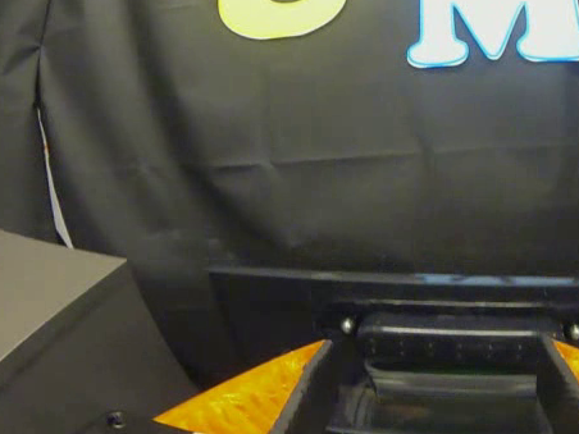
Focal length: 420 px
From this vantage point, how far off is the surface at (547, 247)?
73.1 centimeters
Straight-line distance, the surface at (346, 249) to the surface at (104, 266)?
60.9 centimeters
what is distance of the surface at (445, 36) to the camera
67.6 centimeters
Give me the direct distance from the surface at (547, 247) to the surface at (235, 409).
81.9 centimeters
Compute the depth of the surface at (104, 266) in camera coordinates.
32.4 centimeters
